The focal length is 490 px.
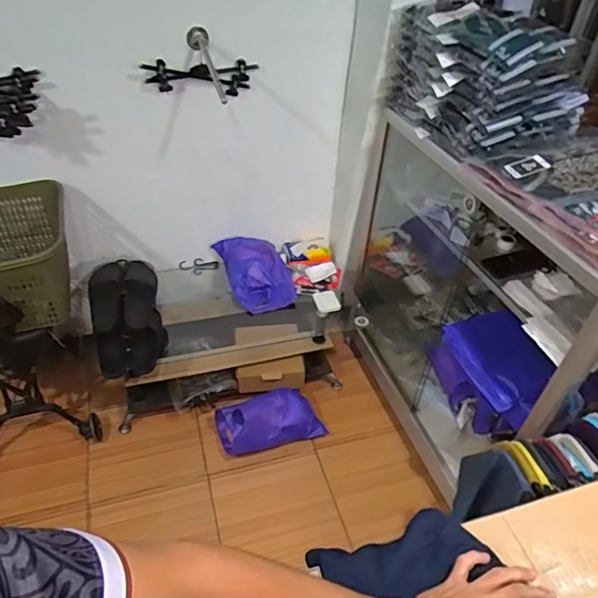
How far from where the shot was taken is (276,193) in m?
1.883

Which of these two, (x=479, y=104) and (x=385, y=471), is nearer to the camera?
(x=479, y=104)

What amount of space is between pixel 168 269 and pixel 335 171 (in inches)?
29.62

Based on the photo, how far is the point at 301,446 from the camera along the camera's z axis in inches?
70.51

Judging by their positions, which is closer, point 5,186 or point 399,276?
point 5,186

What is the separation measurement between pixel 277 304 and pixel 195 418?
1.718 ft

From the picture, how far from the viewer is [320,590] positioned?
0.455 m

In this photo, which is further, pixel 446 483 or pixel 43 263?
pixel 446 483

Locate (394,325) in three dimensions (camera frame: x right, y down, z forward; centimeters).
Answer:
(38.6, 10.6, 199.4)

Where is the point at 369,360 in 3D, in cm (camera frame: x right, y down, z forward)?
(28.8, 25.3, 200.4)

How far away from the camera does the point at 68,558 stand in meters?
0.309

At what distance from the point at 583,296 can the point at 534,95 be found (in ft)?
1.634

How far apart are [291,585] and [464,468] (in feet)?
2.916

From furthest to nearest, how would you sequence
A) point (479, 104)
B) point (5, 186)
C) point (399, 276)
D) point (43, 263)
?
point (399, 276) → point (5, 186) → point (43, 263) → point (479, 104)

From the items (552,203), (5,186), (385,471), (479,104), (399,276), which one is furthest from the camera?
(399,276)

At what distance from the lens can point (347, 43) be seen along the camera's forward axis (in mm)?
1711

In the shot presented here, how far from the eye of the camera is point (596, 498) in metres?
0.642

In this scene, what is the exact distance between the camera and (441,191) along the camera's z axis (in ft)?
5.106

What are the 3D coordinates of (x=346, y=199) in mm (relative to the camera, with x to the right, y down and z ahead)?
(182, -381, 1914)

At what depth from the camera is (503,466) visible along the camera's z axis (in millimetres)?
1024

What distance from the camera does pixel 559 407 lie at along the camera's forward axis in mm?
1098

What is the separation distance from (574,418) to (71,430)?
5.356ft

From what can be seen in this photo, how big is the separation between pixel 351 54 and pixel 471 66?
620mm
